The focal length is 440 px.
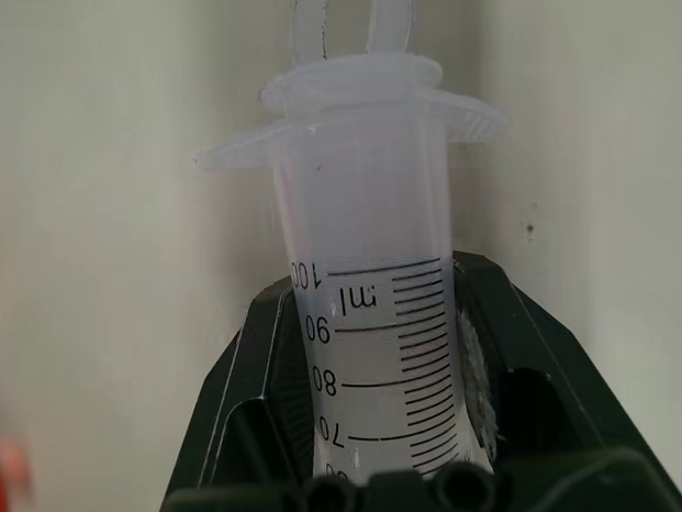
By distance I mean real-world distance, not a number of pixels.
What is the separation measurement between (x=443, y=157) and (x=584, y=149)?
0.037 meters

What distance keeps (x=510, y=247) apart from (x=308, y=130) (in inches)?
2.14

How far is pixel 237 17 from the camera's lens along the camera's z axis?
0.096 meters

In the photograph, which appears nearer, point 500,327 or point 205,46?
point 500,327

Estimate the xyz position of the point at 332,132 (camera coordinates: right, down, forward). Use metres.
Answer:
(-0.002, -0.021, 0.074)

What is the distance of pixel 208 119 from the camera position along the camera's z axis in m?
0.101

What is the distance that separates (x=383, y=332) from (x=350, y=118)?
0.124 feet

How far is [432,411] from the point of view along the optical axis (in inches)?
3.23

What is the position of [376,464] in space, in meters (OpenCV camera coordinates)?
(0.007, 0.039, 0.082)

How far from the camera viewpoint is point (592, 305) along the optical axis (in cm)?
9.8

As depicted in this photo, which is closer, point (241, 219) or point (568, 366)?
point (568, 366)

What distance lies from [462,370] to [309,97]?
58 millimetres

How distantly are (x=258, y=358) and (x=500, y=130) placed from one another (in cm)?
6.5

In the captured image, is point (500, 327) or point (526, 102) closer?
point (500, 327)

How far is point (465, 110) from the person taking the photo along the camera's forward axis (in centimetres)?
8.0

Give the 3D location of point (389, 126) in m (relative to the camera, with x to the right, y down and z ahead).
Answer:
(0.008, -0.022, 0.073)

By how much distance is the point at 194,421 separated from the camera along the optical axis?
0.061m

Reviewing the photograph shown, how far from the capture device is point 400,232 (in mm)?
77

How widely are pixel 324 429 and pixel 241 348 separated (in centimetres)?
2.7

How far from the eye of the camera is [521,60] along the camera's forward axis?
91 mm

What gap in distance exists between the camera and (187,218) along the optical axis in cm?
10.6
